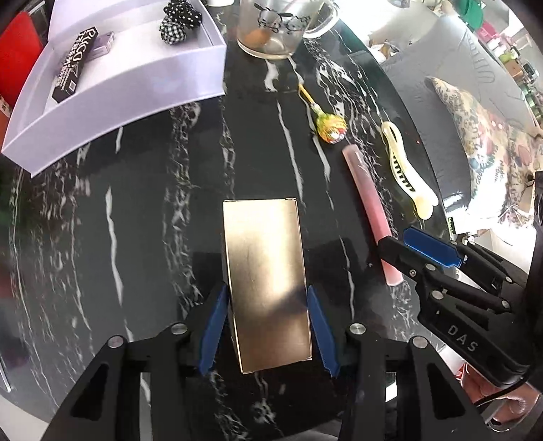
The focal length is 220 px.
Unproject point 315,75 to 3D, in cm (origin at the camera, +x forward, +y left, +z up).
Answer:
(21.7, -5.4, 17.5)

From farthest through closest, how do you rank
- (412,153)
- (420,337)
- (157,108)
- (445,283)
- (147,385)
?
(412,153)
(157,108)
(147,385)
(445,283)
(420,337)

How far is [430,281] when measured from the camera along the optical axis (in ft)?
0.327

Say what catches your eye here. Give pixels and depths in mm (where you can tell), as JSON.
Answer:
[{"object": "gold rectangular box", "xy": [267, 274]}, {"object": "stick", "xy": [368, 206], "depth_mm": 184}, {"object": "black marble table", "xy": [141, 220], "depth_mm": 142}]

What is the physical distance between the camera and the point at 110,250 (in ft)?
0.432

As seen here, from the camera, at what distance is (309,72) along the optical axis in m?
0.216

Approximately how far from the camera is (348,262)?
173mm

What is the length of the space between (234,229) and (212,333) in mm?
48

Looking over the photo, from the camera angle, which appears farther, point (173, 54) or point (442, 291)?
point (173, 54)

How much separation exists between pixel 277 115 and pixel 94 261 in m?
0.202

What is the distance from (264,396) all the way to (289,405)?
0.026 metres

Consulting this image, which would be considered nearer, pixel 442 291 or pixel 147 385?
pixel 442 291

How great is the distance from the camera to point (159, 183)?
5.96 inches

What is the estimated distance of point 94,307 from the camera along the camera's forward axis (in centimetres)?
11.8

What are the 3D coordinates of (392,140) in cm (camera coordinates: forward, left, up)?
(20.4, -13.3, 9.0)

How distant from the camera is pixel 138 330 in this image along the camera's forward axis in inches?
4.88

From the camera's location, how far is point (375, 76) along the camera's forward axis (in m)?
0.254

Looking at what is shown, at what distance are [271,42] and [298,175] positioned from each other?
6.15 inches
